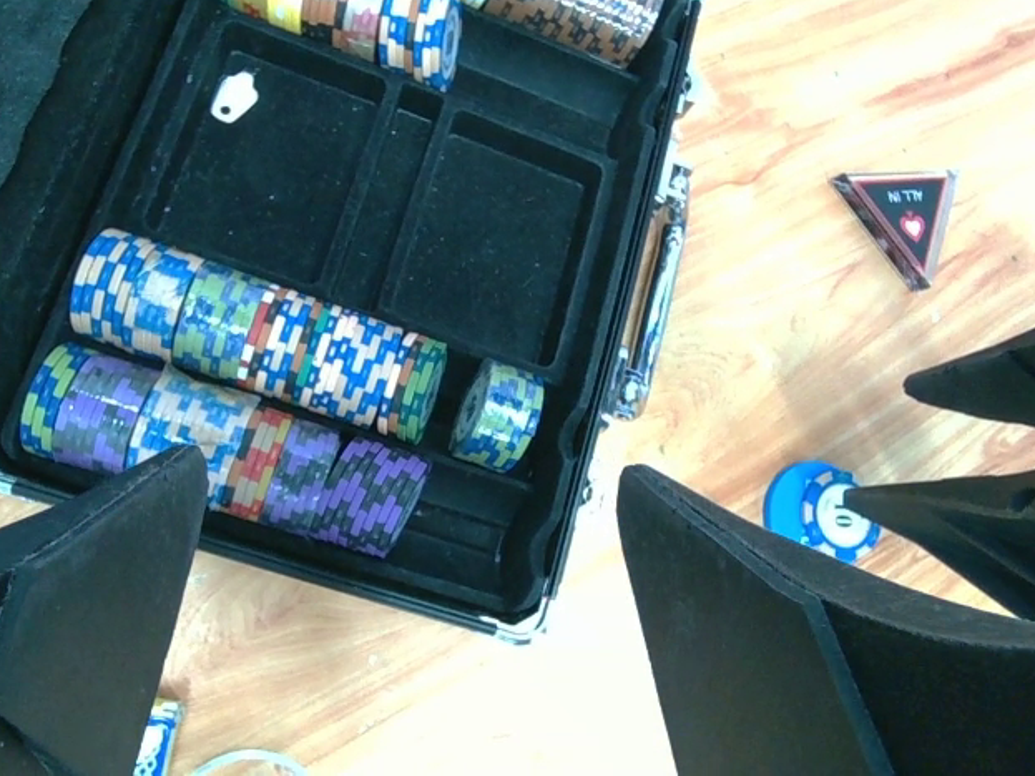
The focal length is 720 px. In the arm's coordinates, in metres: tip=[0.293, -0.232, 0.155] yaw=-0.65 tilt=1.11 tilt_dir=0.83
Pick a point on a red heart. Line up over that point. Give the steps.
Red heart: at (911, 223)
Where the gripper would land: (360, 502)
Offset right in the picture: about 0.274 m
Offset up in the picture: about 0.149 m
Picture right, in the arm's axes = (cos(yaw), sin(yaw)) = (cos(-0.65), sin(-0.65)) = (0.796, -0.605)
Picture up, in the arm's axes = (-sin(yaw), cos(yaw)) = (0.605, 0.796)
Move = offset right * picture right + offset up * picture up = 0.274 * (0.796, -0.605) + 0.149 * (0.605, 0.796) = (0.308, -0.047) m
Goal = tip + move = (0.293, -0.232) + (0.308, -0.047) = (0.601, -0.279) m
Length of the move = sqrt(0.308^2 + (-0.047)^2) = 0.312 m
Lined up already (within 0.02 m)? 0.312 >= 0.02, so no
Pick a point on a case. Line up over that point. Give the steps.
Case: at (446, 210)
Where the gripper would land: (360, 502)
Offset right in the picture: about 0.035 m
Offset up in the picture: about 0.127 m
Picture right, in the arm's axes = (cos(yaw), sin(yaw)) = (cos(-0.65), sin(-0.65)) = (0.796, -0.605)
Picture up, in the arm's axes = (-sin(yaw), cos(yaw)) = (0.605, 0.796)
Move = offset right * picture right + offset up * picture up = 0.035 * (0.796, -0.605) + 0.127 * (0.605, 0.796) = (0.105, 0.080) m
Goal = tip + move = (0.293, -0.232) + (0.105, 0.080) = (0.398, -0.152) m
Length of the move = sqrt(0.105^2 + 0.080^2) = 0.132 m
Lined up already (within 0.02 m)? 0.132 >= 0.02, so no
